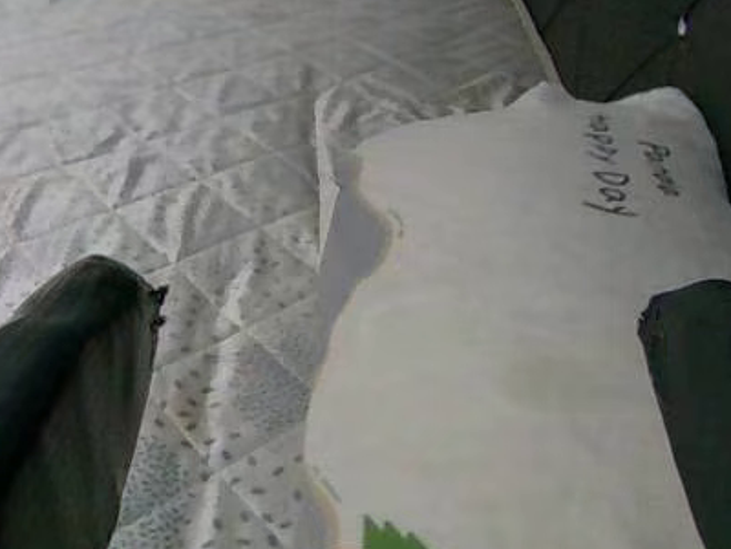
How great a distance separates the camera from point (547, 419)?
0.345 metres

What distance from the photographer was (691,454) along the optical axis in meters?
0.094

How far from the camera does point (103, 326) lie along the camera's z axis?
0.081 meters

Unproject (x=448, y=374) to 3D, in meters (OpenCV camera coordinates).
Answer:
(0.042, 0.051, 0.381)

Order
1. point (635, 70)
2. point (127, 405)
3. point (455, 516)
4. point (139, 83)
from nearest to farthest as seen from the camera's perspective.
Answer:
1. point (127, 405)
2. point (455, 516)
3. point (635, 70)
4. point (139, 83)

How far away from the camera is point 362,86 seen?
939 mm

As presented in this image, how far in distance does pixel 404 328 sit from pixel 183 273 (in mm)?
290

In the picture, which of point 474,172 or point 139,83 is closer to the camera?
point 474,172

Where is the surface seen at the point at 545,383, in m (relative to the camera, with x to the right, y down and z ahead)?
(0.087, 0.052, 0.360)

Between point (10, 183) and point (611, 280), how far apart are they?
0.578 m

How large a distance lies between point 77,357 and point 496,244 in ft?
1.259

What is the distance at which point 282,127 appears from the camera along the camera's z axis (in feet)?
2.783

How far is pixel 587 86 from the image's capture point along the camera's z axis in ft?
2.916

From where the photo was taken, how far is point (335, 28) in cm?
106.6

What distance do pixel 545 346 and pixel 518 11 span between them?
0.925 m

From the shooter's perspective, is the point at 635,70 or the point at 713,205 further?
the point at 635,70

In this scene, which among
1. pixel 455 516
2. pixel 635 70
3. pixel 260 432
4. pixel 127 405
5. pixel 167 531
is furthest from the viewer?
pixel 635 70

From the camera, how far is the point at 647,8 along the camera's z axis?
74.4cm

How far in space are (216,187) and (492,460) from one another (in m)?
0.487

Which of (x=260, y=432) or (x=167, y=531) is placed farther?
(x=260, y=432)

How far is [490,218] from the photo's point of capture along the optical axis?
46.1 centimetres

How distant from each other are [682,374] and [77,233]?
0.649m

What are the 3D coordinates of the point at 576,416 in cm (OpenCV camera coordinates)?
(9.7, 6.5, 34.4)
